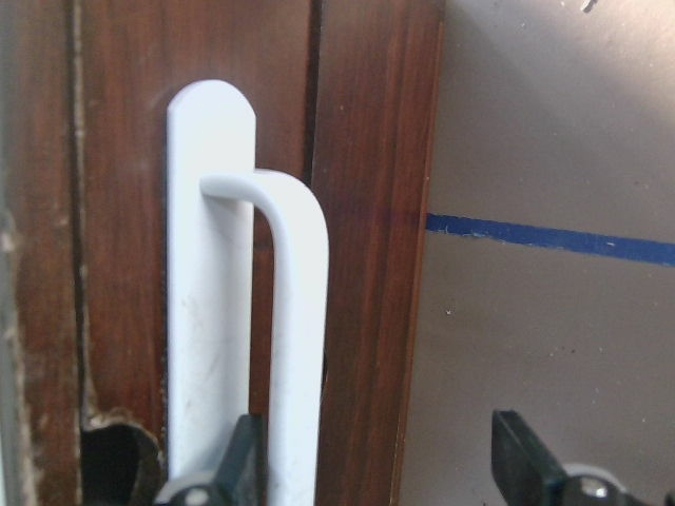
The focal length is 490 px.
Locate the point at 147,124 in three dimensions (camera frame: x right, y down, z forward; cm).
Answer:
(-4.3, -2.9, 10.9)

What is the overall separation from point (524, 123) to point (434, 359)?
5.26 inches

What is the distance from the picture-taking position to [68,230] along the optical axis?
9.8 centimetres

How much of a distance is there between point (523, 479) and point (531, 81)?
7.17 inches

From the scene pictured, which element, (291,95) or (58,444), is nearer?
(58,444)

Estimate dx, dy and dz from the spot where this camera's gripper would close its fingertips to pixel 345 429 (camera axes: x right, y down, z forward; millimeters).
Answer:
(-9, 22, 62)

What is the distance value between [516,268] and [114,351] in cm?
19.5

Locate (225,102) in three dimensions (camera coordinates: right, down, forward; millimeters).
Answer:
(-28, -38, 121)

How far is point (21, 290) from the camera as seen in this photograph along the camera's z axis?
0.305 feet

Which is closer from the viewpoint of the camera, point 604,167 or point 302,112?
point 302,112

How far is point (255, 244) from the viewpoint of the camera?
143mm

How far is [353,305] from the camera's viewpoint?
0.211m

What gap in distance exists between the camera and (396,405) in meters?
0.269

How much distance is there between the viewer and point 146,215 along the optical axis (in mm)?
112

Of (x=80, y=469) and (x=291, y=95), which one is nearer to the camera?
(x=80, y=469)

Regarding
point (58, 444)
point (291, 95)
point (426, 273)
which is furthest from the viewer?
point (426, 273)

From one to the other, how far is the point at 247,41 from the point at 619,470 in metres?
0.244

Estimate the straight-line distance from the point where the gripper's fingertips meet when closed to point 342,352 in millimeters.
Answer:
52

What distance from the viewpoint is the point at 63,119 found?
94 millimetres

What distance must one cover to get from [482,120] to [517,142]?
0.021 metres

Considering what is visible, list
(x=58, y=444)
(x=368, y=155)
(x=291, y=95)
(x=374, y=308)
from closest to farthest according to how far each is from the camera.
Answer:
1. (x=58, y=444)
2. (x=291, y=95)
3. (x=368, y=155)
4. (x=374, y=308)

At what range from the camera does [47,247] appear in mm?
96

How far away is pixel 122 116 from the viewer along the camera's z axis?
0.103 meters

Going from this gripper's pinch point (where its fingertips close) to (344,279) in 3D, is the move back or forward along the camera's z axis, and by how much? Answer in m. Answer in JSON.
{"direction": "forward", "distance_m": 0.040}

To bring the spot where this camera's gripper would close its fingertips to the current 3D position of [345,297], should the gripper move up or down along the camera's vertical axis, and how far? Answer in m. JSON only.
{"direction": "up", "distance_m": 0.040}

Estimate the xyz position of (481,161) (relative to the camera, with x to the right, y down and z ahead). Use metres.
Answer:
(0.073, -0.048, 0.250)

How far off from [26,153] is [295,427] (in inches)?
3.25
